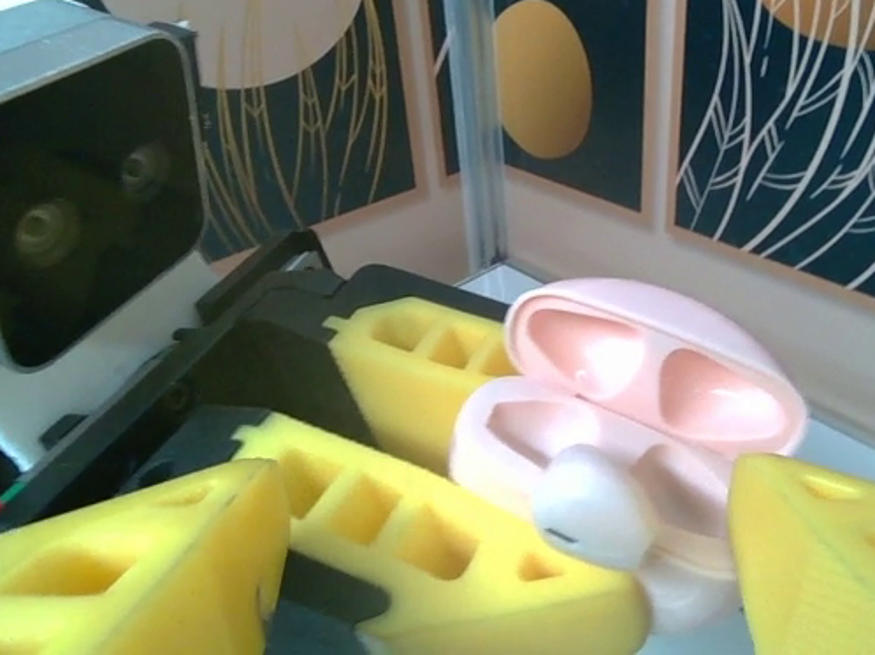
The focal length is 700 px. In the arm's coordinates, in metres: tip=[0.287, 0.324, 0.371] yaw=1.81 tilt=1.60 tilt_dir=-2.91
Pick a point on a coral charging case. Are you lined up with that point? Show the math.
Coral charging case: at (698, 381)
Spot straight below the gripper: (508, 538)
Error right in the picture: about 0.030 m
Error up in the picture: about 0.018 m
Picture right, in the arm's axes = (cos(yaw), sin(yaw)) = (cos(1.81), sin(1.81)) = (-0.237, 0.972)
Picture up, in the arm's axes = (-sin(yaw), cos(yaw)) = (-0.972, -0.237)
Move = error right * picture right + error up * picture up = 0.030 * (-0.237, 0.972) + 0.018 * (-0.972, -0.237) = (-0.025, 0.025) m
New position = tip + move = (0.287, 0.324) + (-0.025, 0.025) = (0.262, 0.349) m
Distance to move = sqrt((-0.025)^2 + 0.025^2) = 0.035 m
Lined up (within 0.02 m)? 0.035 >= 0.02, so no
